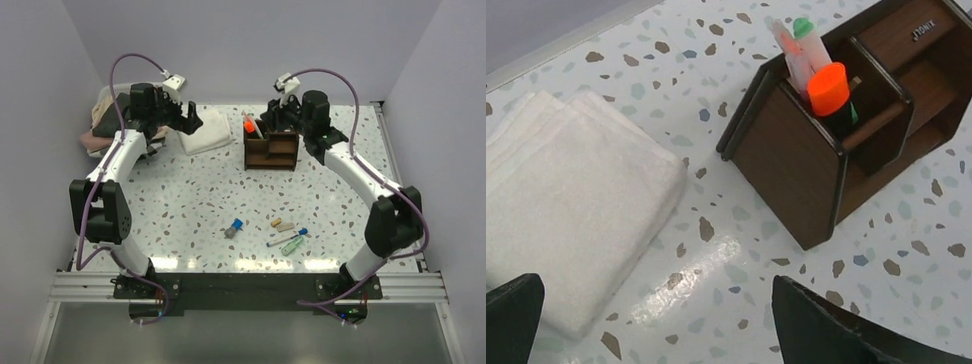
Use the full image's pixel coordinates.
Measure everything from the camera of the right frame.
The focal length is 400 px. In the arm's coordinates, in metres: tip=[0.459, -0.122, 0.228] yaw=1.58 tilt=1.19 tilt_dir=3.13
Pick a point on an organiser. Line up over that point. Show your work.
Organiser: pixel (823, 166)
Where the gripper would land: (651, 328)
Error right in the image ≈ 0.123 m
Error up in the image ≈ 0.107 m
Image right, in the arm's axes = (cos(yaw), sin(yaw)) = (cos(1.58), sin(1.58)) = (-0.009, 1.000)
Image up, in the arm's axes = (-sin(yaw), cos(yaw)) = (-1.000, -0.009)
Move = error right * image right + error up * image up = 0.123 * (-0.009, 1.000) + 0.107 * (-1.000, -0.009) = (-0.108, 0.122) m
Goal = tip + move = (0.459, -0.122) + (-0.108, 0.122) = (0.351, 0.000) m
Length of the move = sqrt((-0.108)^2 + 0.122^2) = 0.163 m
Already lined up (within 0.02 m)? 0.163 >= 0.02, so no
